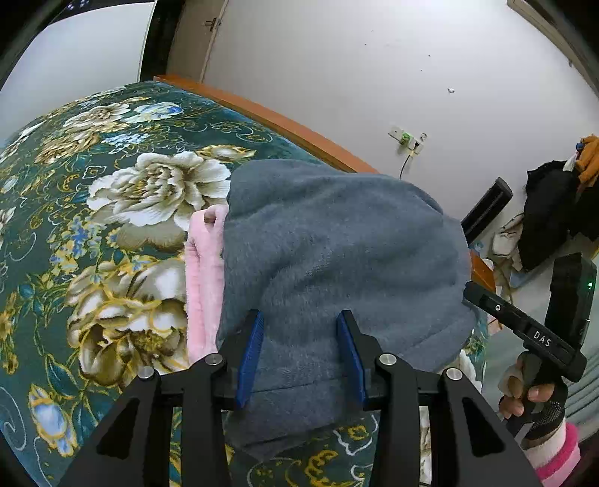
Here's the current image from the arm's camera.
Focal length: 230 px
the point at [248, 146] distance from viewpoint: 48.9 centimetres
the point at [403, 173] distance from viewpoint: 146.5 centimetres
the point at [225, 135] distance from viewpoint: 49.7 centimetres
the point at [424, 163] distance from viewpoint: 132.9 centimetres
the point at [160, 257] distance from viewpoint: 25.3 centimetres
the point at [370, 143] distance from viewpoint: 148.0 centimetres
